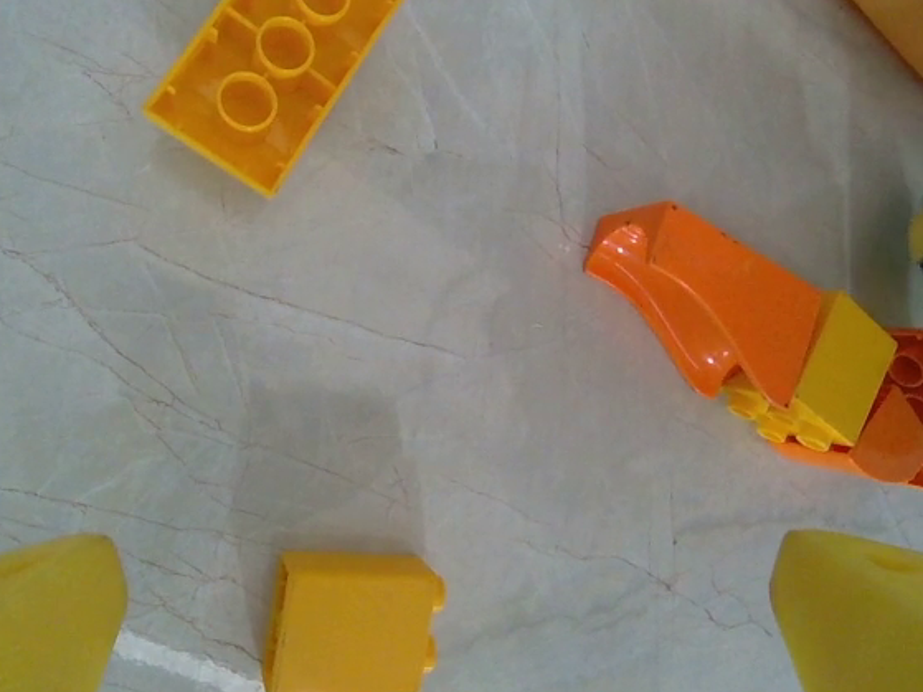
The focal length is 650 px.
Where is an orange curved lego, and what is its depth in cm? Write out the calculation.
Pixel: (724, 308)
Edges: (594, 240), (801, 366)
Size in the image = sqrt((801 - 594)**2 + (366 - 240)**2) = 242 px
True size ~ 7.2 cm
Depth = focal length * true size / size in the image = 650 * 7.2 / 242 = 19.3 cm
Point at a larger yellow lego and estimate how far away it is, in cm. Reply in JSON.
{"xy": [294, 27], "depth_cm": 14.5}
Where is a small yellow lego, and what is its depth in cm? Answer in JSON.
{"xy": [349, 638], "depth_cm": 15.7}
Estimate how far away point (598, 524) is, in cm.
20.2
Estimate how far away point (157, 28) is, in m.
0.155
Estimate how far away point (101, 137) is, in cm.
15.0
